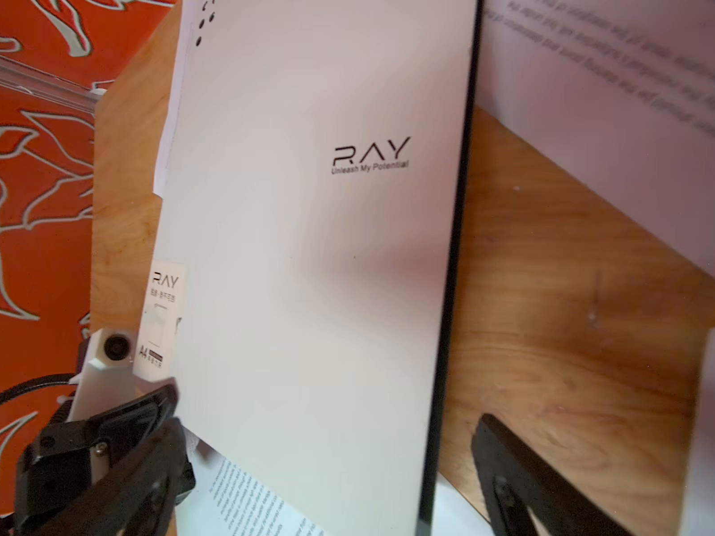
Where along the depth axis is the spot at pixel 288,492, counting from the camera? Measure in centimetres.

Around 16.3 centimetres.

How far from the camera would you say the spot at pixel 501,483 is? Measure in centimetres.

Around 8.7 centimetres.

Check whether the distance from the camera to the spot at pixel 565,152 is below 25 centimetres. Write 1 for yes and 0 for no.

1

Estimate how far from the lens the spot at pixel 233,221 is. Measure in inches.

Around 8.1 inches.

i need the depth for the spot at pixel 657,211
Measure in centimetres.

Around 10.6 centimetres.

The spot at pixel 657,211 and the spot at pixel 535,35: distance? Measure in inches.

Around 3.0 inches.

